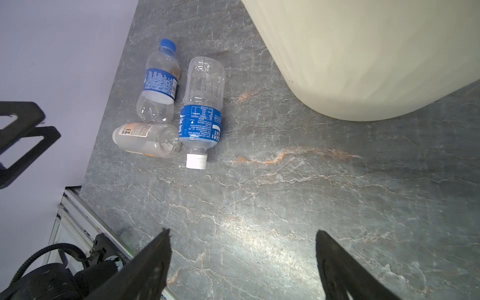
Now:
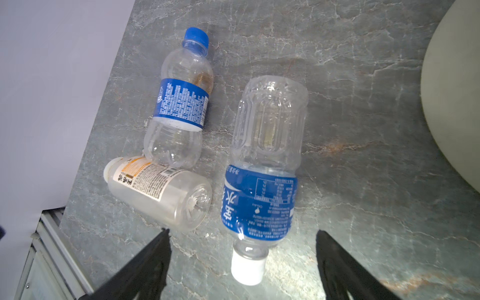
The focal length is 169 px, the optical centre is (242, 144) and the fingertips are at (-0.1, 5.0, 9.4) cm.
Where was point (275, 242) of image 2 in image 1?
[209, 144]
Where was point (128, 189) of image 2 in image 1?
[128, 136]
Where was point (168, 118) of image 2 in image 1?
[150, 90]
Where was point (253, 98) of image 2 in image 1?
[190, 68]
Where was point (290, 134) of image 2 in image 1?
[211, 85]
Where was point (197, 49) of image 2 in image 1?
[168, 52]
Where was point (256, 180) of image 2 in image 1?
[191, 108]
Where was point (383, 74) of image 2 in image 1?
[265, 52]
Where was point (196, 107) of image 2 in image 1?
[167, 84]
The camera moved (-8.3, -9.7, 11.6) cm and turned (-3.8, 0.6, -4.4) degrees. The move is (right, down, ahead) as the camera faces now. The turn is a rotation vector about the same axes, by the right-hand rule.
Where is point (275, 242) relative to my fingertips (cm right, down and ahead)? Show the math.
Match in image 1: (209, 144)
Lens distortion: small
With the camera's turn undone = (209, 144) rotated by (3.8, -0.6, 4.4) degrees = (208, 130)
Shift in y = 130 − 242 = -112 px
Pixels from centre = 130 − 144 = -14 px
Depth = (focal length × move down − pixels from centre × move ahead) / shift = (169 × (-9.7) − (-14) × 11.6) / (-112) = (-1639.3 − (-162.4)) / (-112) = -1476.9 / (-112) = 13.2 cm
Right of the camera ≈ 2.6 cm
Down from the camera ≈ 7.2 cm
From the fingertips = (right, down, depth) − fingertips = (2.6, 7.2, 13.2) − (-0.1, 5.0, 9.4) = (2.7, 2.2, 3.8) cm
Between the fingers? no
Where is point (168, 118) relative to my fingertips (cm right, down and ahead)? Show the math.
Match in image 1: (150, 90)
Lens distortion: small, but non-square pixels can throw off triangulation
Estimated depth ≈ 17.8 cm
Right of the camera = (x − centre x) × depth / focal length = (168 − 242) × 17.8 / 169 = -7.8 cm
Down from the camera = (y − centre y) × depth / focal length = (118 − 144) × 17.8 / 169 = -2.7 cm
From the fingertips = (right, down, depth) − fingertips = (-7.8, -2.7, 17.8) − (-0.1, 5.0, 9.4) = (-7.7, -7.7, 8.4) cm
Between the fingers? no
